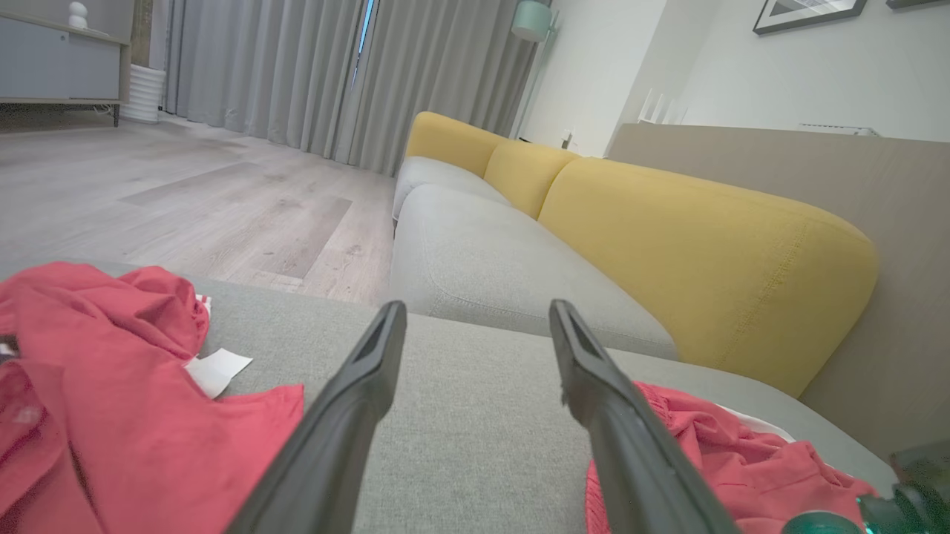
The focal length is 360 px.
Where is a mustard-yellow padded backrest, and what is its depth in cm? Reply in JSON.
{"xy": [747, 268], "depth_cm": 70.6}
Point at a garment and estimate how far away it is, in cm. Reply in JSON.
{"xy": [133, 455], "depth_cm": 15.0}
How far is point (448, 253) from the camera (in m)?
0.737
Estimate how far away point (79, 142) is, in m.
1.618
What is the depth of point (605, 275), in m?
1.090
